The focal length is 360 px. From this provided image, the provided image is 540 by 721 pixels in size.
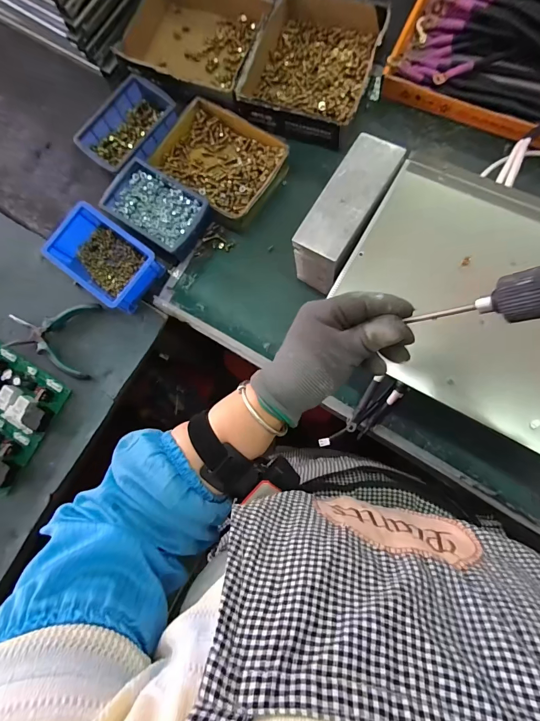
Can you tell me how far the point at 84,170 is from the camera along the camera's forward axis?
0.59 metres

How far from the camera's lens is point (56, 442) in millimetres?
533

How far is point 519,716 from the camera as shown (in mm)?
154

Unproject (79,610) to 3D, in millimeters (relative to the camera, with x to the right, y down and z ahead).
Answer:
(-112, 146, 209)

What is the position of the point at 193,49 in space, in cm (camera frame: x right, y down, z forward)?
(-12.8, -51.9, 59.4)

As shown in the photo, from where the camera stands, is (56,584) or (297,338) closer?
(56,584)

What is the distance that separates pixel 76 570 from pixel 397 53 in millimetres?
724

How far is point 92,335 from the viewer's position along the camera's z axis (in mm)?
560

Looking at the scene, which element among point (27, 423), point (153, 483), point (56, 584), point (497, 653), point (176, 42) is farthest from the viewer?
point (176, 42)

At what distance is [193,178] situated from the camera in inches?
21.93

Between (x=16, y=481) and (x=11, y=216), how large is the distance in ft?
1.42

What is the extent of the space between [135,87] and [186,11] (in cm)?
20.2

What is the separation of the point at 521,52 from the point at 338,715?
76.8 cm

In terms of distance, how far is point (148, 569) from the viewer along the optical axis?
0.25 m

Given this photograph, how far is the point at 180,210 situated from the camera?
532 mm

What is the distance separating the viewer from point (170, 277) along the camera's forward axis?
553mm

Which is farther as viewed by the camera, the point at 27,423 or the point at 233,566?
the point at 27,423

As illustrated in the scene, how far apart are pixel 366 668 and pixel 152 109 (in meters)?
0.73

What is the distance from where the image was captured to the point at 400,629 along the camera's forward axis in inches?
6.97

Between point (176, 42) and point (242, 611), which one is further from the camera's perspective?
point (176, 42)

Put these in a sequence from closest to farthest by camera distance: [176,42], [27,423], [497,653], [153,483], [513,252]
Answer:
[497,653] < [153,483] < [513,252] < [27,423] < [176,42]

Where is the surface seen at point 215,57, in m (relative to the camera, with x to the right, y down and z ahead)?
(-0.090, -0.502, 0.592)

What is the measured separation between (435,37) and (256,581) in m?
0.75
